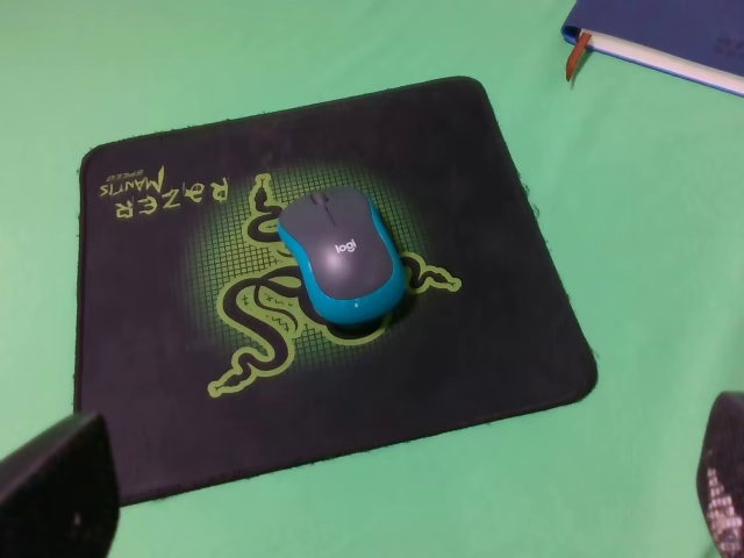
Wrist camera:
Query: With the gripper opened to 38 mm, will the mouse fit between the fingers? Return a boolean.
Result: false
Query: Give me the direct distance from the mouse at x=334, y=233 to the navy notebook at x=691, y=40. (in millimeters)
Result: 272 mm
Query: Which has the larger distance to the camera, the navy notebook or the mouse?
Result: the navy notebook
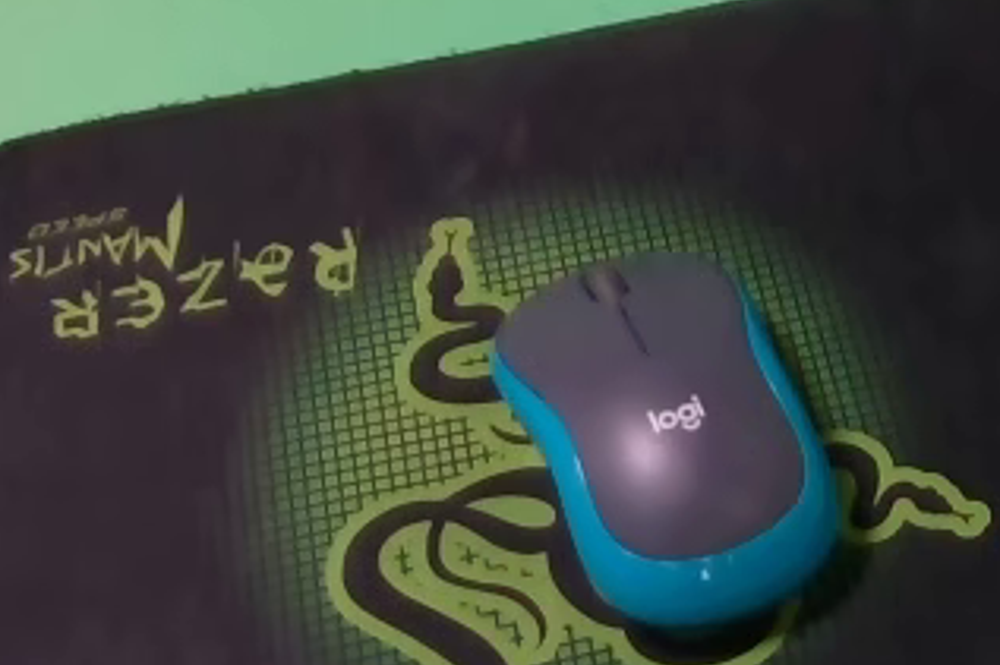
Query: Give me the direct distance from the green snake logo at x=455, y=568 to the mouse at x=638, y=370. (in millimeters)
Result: 58 mm
